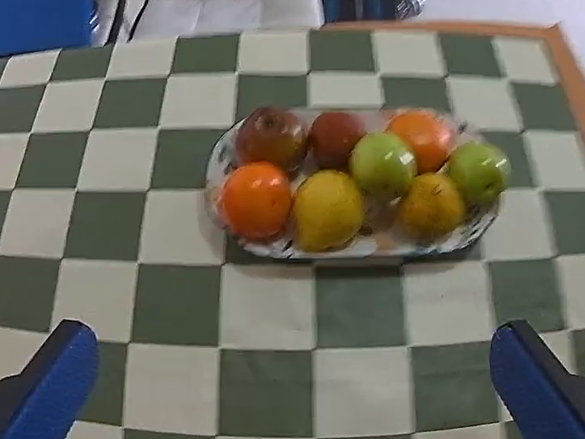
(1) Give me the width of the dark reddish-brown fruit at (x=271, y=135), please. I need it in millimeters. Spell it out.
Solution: sixty millimetres
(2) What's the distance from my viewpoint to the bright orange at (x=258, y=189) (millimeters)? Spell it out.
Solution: three hundred eighty-seven millimetres
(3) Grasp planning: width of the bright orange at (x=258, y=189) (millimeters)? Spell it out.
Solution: fifty-eight millimetres
